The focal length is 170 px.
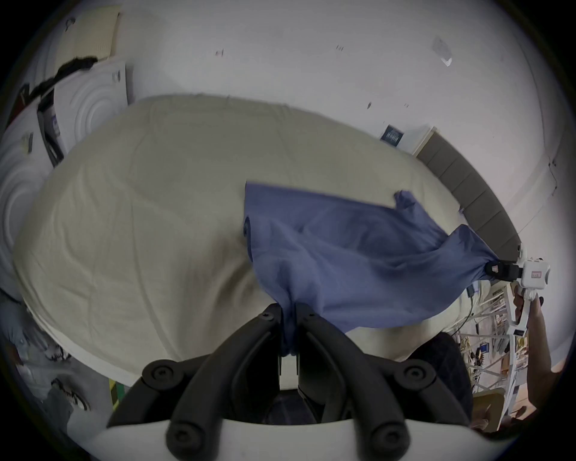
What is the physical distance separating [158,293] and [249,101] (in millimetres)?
945

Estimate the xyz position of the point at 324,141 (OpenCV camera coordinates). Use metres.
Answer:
(0.139, -0.348, 0.591)

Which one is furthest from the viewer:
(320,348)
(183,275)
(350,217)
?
(350,217)

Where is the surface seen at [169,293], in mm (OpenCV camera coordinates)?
(-163, 86, 189)

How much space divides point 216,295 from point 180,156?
33.9 cm

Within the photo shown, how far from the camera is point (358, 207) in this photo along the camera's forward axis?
0.371 m

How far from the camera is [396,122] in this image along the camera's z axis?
941 millimetres

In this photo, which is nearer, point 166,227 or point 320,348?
point 320,348

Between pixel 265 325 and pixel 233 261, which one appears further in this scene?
pixel 233 261

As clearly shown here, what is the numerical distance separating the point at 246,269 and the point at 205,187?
0.611 ft

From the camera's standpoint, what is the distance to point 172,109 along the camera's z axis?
50.0cm

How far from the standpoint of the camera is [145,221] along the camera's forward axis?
9.00 inches

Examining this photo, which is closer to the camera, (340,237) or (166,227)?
(166,227)

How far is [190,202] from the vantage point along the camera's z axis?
275mm

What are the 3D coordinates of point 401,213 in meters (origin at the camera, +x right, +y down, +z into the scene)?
(0.320, -0.050, 0.413)

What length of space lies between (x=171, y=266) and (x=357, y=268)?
0.295m

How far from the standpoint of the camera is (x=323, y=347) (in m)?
0.062

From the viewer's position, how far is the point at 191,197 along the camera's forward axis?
0.924 feet

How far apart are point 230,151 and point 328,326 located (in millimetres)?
435

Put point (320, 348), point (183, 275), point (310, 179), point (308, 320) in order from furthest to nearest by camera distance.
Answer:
point (310, 179), point (183, 275), point (308, 320), point (320, 348)

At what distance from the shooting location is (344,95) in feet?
2.691

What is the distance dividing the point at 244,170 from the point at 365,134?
967 millimetres

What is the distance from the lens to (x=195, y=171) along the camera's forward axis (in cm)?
31.9
